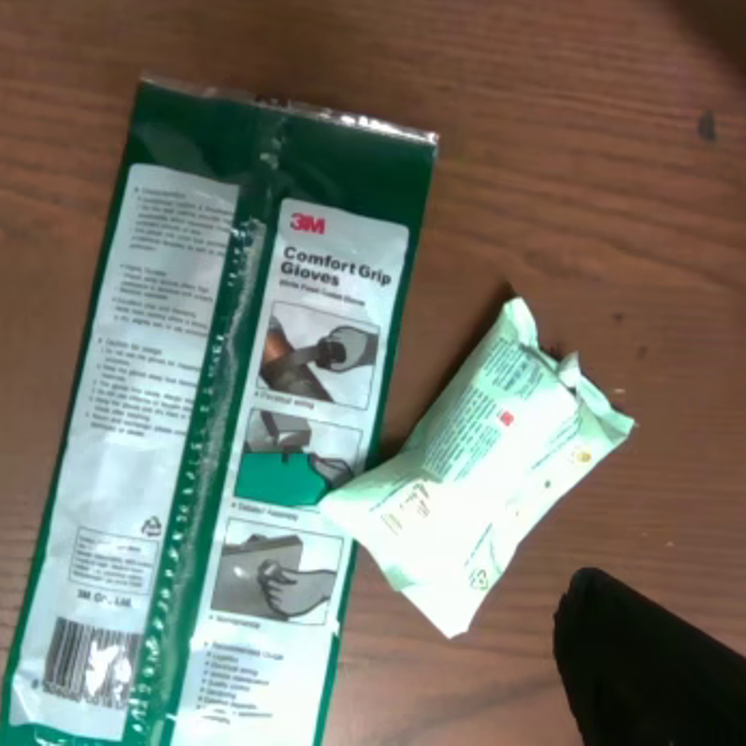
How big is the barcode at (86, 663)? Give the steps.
Physical size ≈ 3.4 cm
Endpoints: (48, 655), (132, 673)
Size in pixels = √((132 - 48)² + (673 - 655)²) = 86 px
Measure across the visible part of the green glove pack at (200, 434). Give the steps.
Physical size ≈ 12.5 cm
Endpoints: (72, 409), (363, 466)
Size in pixels = √((363 - 72)² + (466 - 409)²) = 297 px
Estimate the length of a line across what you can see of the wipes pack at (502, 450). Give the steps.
Physical size ≈ 12.3 cm
Endpoints: (386, 574), (579, 369)
Size in pixels = √((579 - 386)² + (574 - 369)²) = 282 px
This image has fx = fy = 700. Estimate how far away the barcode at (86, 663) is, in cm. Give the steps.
Distance = focal length × physical size / size in pixels = 700 × 3.4 / 86 = 27.7 cm
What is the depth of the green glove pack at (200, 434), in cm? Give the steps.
Distance = focal length × physical size / size in pixels = 700 × 12.5 / 297 = 29.5 cm
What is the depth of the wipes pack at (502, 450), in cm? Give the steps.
Distance = focal length × physical size / size in pixels = 700 × 12.3 / 282 = 30.5 cm
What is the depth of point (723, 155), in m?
0.34
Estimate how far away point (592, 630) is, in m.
0.08
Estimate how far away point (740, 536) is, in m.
0.33
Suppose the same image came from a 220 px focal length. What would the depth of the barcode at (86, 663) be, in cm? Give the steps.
Distance = focal length × physical size / size in pixels = 220 × 3.4 / 86 = 8.7 cm
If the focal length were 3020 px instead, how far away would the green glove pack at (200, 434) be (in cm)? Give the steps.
Distance = focal length × physical size / size in pixels = 3020 × 12.5 / 297 = 127.1 cm
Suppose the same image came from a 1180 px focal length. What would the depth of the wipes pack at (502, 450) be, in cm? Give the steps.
Distance = focal length × physical size / size in pixels = 1180 × 12.3 / 282 = 51.5 cm
